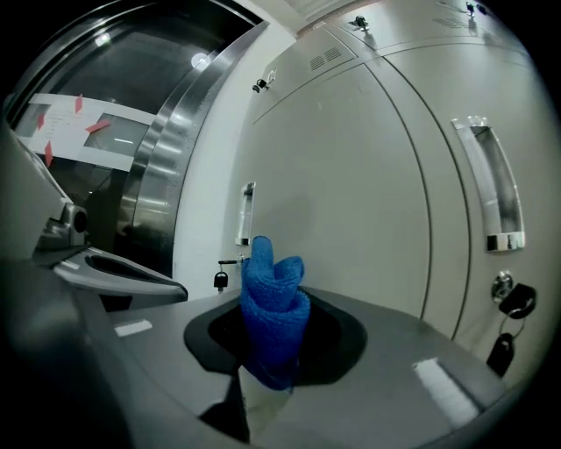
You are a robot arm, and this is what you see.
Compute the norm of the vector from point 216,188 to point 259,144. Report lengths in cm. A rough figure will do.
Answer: Roughly 14 cm.
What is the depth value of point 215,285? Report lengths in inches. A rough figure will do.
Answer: Roughly 7 in.
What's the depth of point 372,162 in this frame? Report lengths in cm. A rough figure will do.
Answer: Roughly 9 cm.
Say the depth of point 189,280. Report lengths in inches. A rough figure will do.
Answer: Roughly 9 in.
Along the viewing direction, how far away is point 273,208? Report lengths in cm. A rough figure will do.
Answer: Roughly 17 cm.
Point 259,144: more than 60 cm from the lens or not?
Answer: No.
